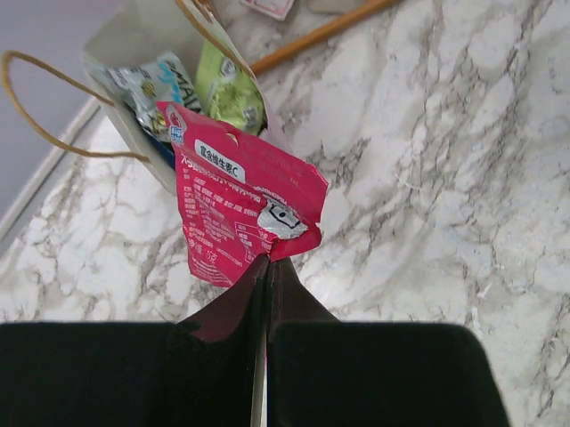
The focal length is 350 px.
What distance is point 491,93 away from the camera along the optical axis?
1.264 ft

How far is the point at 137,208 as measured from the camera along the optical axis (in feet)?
1.552

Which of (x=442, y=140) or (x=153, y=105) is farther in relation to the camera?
(x=442, y=140)

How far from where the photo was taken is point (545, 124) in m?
0.370

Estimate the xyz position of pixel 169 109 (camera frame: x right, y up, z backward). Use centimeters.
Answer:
(-4.9, 4.5, -14.3)

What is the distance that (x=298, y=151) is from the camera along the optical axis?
42.9 cm

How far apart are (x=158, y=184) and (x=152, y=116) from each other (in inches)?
8.61

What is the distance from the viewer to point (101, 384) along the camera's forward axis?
30mm

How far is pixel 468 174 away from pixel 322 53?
22.9 centimetres

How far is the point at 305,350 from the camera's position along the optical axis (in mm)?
32

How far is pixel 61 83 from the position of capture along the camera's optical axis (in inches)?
18.53

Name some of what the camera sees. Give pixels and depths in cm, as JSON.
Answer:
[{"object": "green packet", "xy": [230, 90], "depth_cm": 27.8}, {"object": "red snack wrapper", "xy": [235, 209], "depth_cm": 14.7}, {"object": "blue-white packet", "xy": [147, 84], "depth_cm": 26.0}, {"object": "pale pink paper bag", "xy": [134, 41], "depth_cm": 29.0}]

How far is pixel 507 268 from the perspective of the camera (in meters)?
0.364

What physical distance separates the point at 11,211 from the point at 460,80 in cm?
64.9

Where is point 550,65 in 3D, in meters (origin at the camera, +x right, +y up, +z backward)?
(0.285, 0.166, -0.375)

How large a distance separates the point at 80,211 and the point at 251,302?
19.52 inches

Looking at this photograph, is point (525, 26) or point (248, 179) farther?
point (525, 26)

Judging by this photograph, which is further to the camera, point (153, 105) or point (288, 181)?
point (153, 105)
